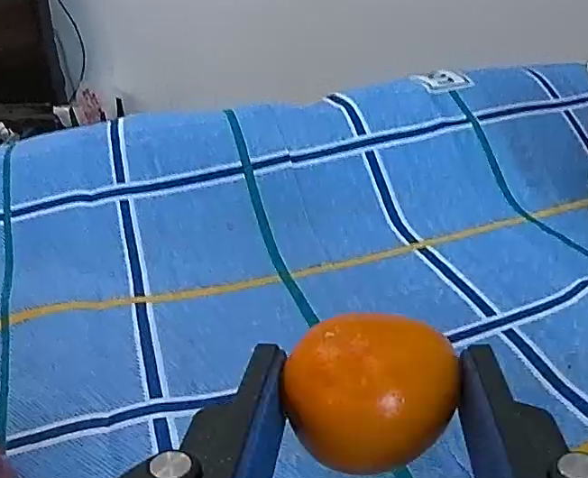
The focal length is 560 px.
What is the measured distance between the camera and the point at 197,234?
1.029ft

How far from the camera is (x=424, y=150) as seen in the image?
339 millimetres

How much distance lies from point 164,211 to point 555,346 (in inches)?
8.77

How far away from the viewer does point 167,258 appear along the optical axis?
0.304 m

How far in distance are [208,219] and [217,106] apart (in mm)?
1286

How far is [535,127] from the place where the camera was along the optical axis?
0.350 metres

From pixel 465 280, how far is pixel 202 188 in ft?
0.524

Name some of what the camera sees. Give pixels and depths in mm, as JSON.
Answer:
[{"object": "orange", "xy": [370, 392], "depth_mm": 99}]

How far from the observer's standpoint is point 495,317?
0.242 metres

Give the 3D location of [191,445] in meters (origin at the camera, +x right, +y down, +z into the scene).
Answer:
(-0.018, 0.034, 0.088)

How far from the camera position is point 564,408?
7.45 inches

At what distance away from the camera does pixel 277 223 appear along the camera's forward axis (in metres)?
0.321

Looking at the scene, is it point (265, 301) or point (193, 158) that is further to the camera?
point (193, 158)

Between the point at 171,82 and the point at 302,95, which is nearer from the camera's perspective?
the point at 302,95

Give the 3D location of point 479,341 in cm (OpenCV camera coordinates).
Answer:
(8.0, 4.5, 23.0)

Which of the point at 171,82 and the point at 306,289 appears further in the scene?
the point at 171,82

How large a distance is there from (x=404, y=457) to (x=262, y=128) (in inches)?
10.70

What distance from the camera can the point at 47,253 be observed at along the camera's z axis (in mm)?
302
